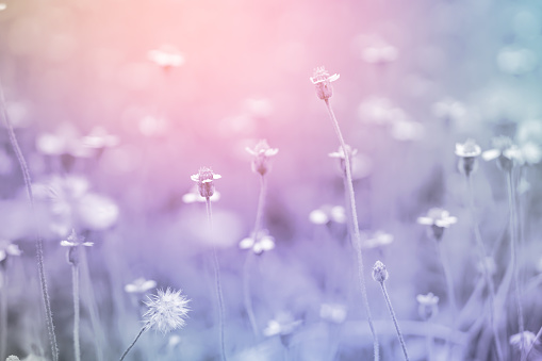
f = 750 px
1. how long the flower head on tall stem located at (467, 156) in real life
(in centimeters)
Looks like 1.7 cm.
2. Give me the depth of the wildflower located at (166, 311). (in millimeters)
Looks like 324 mm.
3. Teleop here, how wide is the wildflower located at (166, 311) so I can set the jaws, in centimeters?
Looks like 2.1 cm.
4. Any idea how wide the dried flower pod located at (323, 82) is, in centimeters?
Just about 1.4 cm.
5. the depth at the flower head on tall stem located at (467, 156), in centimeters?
Somewhere near 34.8 cm.
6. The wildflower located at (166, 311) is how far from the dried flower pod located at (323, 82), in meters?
0.119 m or so.
